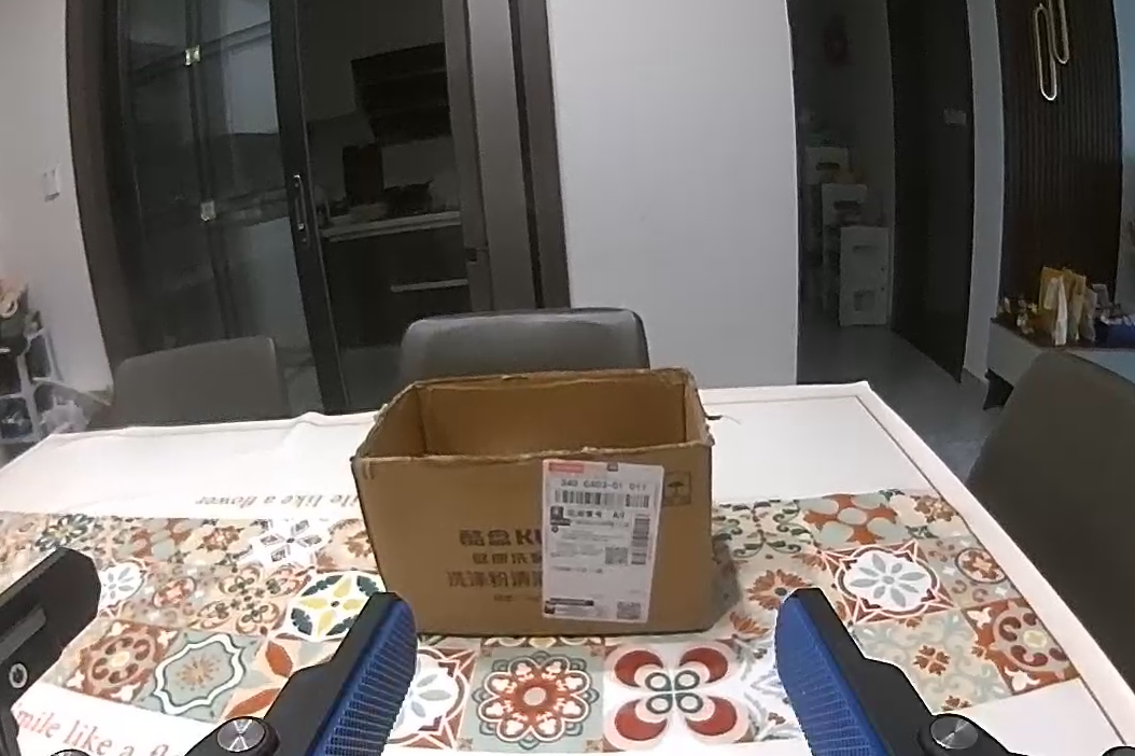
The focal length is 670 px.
Prompt: Check whether the width of the box at (461, 466) is under 60cm.
Response: Yes

Prompt: depth of the box at (461, 466)
I need it in centimeters.
Response: 40.3

